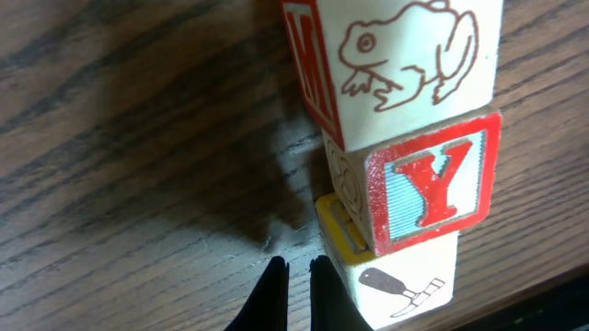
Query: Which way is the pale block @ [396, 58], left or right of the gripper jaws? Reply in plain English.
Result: Hmm, right.
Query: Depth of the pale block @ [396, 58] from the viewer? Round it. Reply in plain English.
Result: Somewhere near 5 centimetres.
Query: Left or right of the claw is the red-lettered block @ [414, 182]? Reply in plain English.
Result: right
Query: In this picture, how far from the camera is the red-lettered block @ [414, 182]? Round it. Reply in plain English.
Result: Looks like 6 centimetres.
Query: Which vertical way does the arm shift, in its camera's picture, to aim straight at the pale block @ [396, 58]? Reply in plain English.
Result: Up, toward the pale block @ [396, 58].
